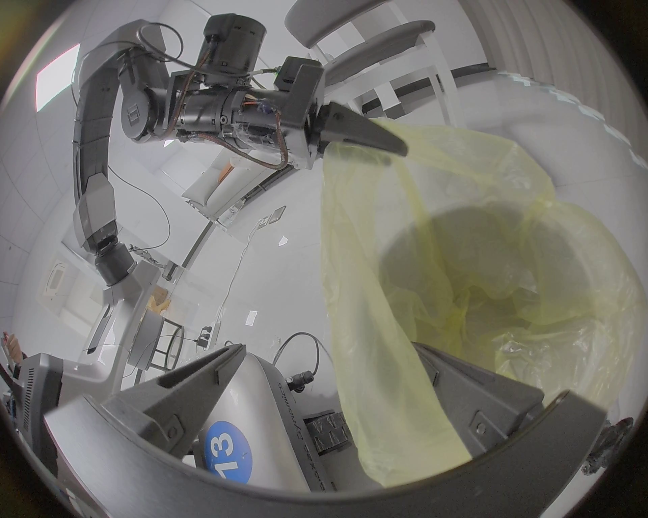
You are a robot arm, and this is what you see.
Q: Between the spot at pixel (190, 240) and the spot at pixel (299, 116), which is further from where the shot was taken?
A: the spot at pixel (190, 240)
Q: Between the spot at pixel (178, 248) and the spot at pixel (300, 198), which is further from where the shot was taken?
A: the spot at pixel (178, 248)
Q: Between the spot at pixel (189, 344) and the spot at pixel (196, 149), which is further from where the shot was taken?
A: the spot at pixel (196, 149)
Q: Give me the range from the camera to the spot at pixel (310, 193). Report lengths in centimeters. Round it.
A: around 103 centimeters
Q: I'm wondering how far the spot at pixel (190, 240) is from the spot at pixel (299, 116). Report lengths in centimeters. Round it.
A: around 384 centimeters
